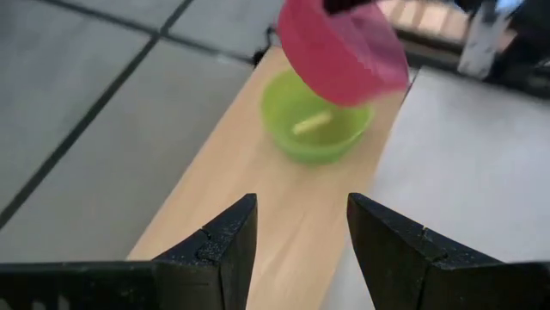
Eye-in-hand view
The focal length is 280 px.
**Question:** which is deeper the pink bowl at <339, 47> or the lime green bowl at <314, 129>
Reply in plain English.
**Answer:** That's the lime green bowl.

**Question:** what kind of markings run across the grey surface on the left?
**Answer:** it has straight dark lines that split it into panels.

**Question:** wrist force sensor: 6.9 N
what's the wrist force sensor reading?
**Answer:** 6.9 N

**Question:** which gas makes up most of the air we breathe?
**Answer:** nitrogen

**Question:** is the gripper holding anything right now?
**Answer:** no, there's nothing between its jaws.

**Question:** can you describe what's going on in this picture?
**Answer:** a black two-jaw gripper is open over a light wood-coloured surface, with a green bowl on it and a blurry pink bowl-like object above that. there's a grey panelled surface on the left and a white area on the right. some dark, out-of-focus stuff shows in the top right.

